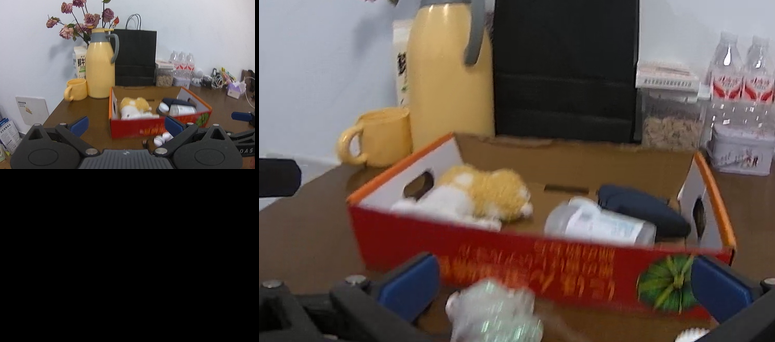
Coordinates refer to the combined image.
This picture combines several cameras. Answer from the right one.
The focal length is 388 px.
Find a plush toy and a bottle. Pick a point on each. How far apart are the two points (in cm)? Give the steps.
Plush toy: at (482, 194), depth ≈ 39.6 cm
Bottle: at (600, 222), depth ≈ 30.2 cm
Gap in the image plane ≈ 11.4 cm
Depth gap = 39.6 − 30.2 = 9.4 cm
Distance = √(gap in the image plane² + depth gap²) = √(11.4² + 9.4²) = 14.8 cm
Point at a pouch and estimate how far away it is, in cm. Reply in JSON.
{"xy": [643, 204], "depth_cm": 34.6}
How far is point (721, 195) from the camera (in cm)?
51.1
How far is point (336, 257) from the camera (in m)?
0.343
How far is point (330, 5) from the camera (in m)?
0.826
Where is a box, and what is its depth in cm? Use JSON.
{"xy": [545, 253], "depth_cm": 28.0}
